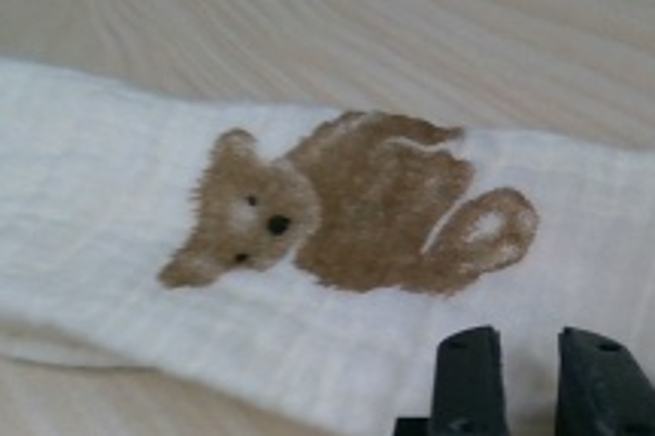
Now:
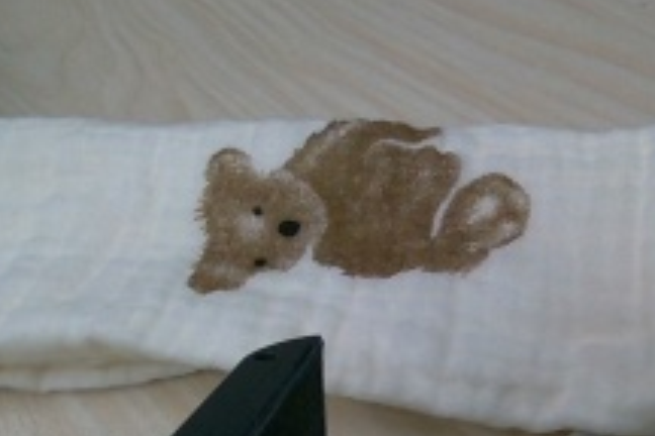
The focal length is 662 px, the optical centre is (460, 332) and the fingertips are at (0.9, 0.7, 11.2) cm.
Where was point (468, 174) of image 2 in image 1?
[479, 186]
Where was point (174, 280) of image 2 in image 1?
[147, 268]
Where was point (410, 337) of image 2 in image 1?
[367, 361]
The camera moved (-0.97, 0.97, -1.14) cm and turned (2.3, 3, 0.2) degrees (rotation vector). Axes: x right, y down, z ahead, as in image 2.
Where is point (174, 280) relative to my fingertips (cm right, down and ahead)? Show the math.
Same point in image 1: (147, 268)
Lens distortion: small
With the camera's turn undone = (147, 268) rotated by (-2.3, -3, -0.2) degrees = (104, 295)
Parallax in x = 104 − 174 = -70 px
Pixels from centre = 104 − 460 = -356 px
Depth = (focal length × move right − pixels from centre × move ahead) ÷ parallax = (662 × (-0.97) − (-356) × (-1.14)) ÷ (-70) = (-642.14 − 405.84) ÷ (-70) = -1047.98 ÷ (-70) = 15.0 cm
Right of the camera = (x − centre x) × depth ÷ focal length = (174 − 460) × 15.0 ÷ 662 = -6.5 cm
Down from the camera = (y − centre y) × depth ÷ focal length = (280 − 332) × 15.0 ÷ 662 = -1.2 cm
Offset = (right, down, depth) − fingertips = (-6.5, -1.2, 15.0) − (0.9, 0.7, 11.2) = (-7.4, -1.9, 3.8) cm
Between the fingers? no
